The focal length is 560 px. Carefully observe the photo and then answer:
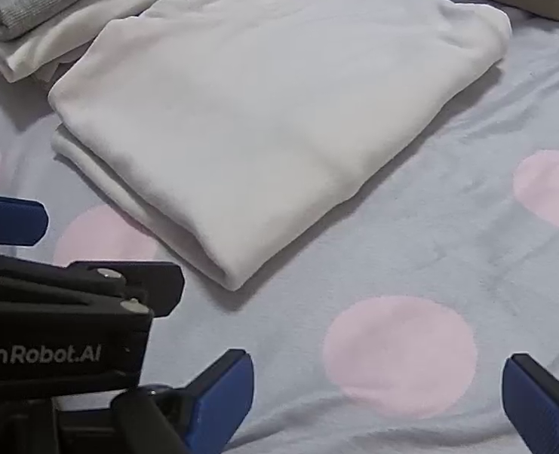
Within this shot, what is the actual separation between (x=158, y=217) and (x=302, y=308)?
0.328ft

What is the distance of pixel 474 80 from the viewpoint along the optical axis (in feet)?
1.15

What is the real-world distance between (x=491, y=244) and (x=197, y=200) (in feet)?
0.52

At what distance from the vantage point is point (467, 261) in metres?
0.28

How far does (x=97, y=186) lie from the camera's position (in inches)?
14.34

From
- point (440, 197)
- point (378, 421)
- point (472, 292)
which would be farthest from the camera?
point (440, 197)

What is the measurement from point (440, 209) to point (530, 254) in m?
0.06

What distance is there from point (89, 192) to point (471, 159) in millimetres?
247

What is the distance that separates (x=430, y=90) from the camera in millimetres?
333

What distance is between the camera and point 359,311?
0.904 feet

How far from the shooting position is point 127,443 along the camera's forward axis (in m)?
0.08

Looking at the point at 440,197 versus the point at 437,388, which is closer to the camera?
the point at 437,388

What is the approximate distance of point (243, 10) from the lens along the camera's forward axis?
0.42m

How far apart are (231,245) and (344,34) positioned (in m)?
0.19

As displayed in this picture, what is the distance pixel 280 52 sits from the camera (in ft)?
1.23

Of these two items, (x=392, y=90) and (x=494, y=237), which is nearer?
(x=494, y=237)

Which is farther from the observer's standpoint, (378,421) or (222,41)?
(222,41)

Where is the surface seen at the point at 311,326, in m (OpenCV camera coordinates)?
(0.015, 0.048, 0.274)

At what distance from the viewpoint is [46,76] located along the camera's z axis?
1.402 ft

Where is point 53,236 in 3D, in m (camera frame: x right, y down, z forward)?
(-0.146, 0.006, 0.345)

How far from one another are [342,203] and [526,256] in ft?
0.34

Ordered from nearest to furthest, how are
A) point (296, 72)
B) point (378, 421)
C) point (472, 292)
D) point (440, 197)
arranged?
point (378, 421), point (472, 292), point (440, 197), point (296, 72)

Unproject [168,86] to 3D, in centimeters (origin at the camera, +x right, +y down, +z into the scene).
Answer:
(-7.6, -9.3, 36.8)
